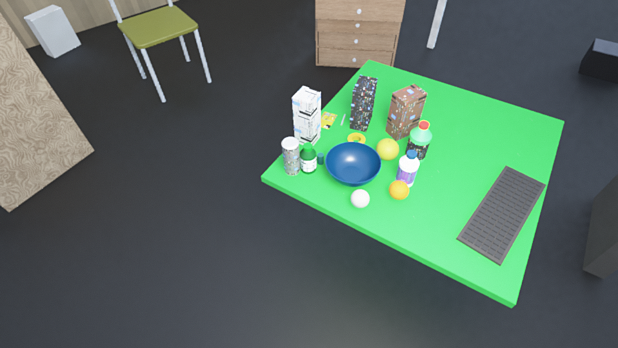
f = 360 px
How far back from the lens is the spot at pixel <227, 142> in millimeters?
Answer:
Maybe 2383 mm.
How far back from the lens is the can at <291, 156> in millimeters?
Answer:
Maybe 1116 mm.
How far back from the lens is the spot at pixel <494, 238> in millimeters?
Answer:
Maybe 1013 mm.
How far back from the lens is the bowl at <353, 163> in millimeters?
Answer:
Maybe 1214 mm.
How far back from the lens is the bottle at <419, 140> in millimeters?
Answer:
Maybe 1137 mm.
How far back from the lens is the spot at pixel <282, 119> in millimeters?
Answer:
Maybe 2519 mm.
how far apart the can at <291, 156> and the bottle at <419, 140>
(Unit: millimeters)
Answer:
Looks like 408 mm.
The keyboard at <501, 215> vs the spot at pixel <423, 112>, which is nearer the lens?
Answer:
The keyboard at <501, 215> sits closer.
